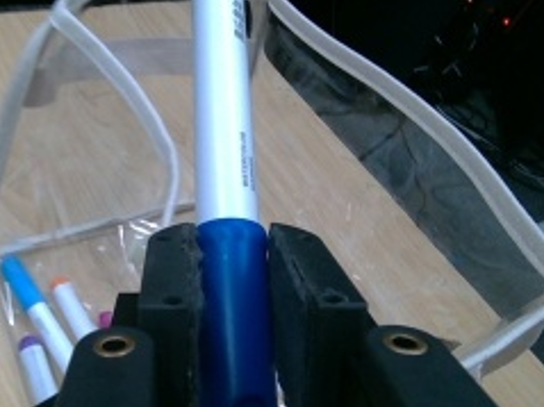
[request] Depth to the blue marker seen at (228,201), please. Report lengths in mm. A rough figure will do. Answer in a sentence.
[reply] In camera coordinates, the blue marker seen at (228,201) has a depth of 107 mm.
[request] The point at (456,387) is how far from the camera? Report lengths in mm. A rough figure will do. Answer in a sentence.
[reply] The point at (456,387) lies at roughly 62 mm from the camera.
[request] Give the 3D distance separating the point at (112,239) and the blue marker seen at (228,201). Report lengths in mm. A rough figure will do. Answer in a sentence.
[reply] The real-world distance between the point at (112,239) and the blue marker seen at (228,201) is approximately 308 mm.
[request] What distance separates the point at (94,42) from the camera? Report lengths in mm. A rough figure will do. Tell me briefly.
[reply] The depth of the point at (94,42) is 218 mm.
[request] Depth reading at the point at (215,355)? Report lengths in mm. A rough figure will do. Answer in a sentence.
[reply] Measured from the camera, the point at (215,355) is 87 mm away.
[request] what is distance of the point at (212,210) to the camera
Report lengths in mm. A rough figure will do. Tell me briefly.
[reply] The camera depth at the point at (212,210) is 107 mm.
